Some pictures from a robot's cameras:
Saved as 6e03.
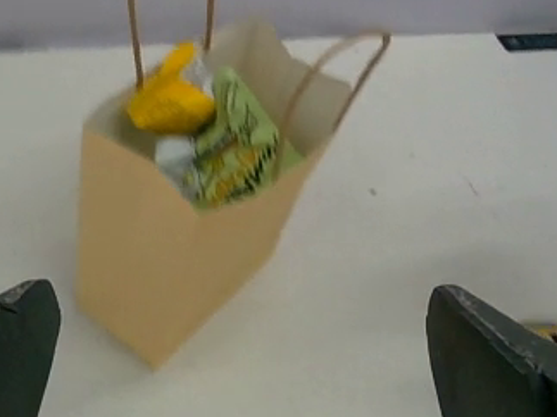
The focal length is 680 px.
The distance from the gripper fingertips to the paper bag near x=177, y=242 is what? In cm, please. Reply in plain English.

From the fingertips, the distance to the paper bag near x=177, y=242 comes to 21.9 cm.

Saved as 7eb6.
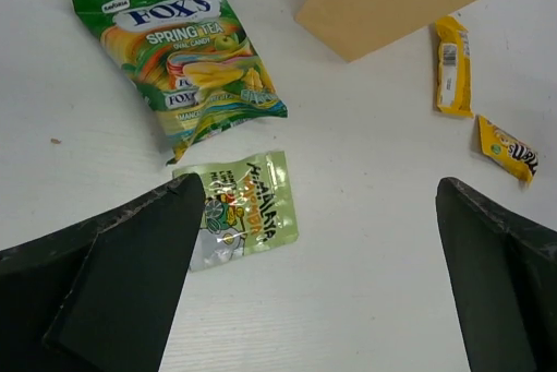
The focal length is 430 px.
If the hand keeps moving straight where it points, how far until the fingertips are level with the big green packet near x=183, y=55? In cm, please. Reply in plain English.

Measured along the approach axis, the fingertips are short of the big green packet near x=183, y=55 by 19.5 cm.

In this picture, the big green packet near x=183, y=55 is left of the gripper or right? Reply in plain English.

To reach the big green packet near x=183, y=55, the hand has to go left.

